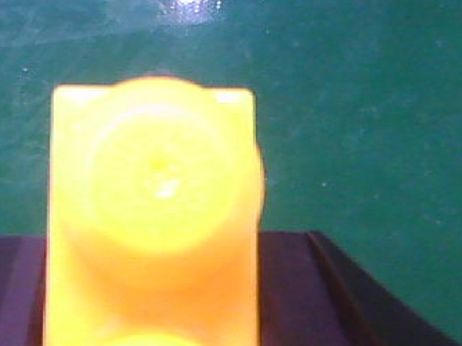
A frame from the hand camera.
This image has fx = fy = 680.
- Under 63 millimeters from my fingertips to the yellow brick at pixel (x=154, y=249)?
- Yes
